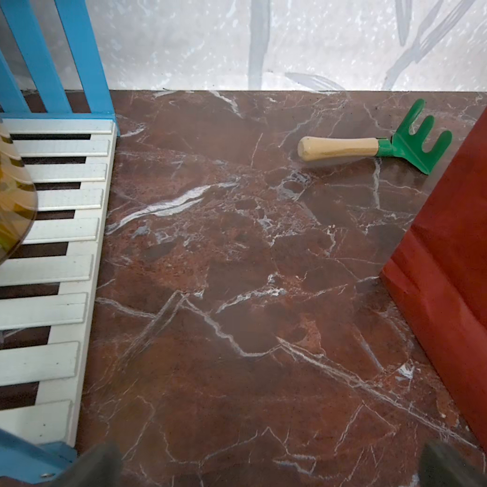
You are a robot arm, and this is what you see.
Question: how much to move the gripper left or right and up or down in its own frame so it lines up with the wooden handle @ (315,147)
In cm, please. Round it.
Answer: Right by 5 cm; up by 6 cm

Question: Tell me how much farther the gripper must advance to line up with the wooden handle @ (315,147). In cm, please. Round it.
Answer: 27 cm

